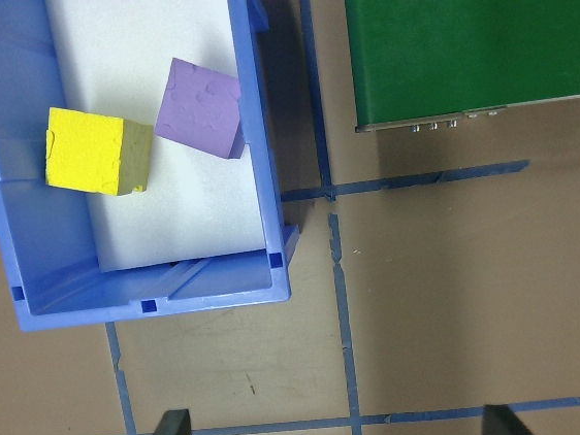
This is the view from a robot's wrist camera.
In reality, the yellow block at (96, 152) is 8.2 cm wide.
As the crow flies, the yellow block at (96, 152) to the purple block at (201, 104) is 9.0 cm.
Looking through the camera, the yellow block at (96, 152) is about 36.7 cm away.
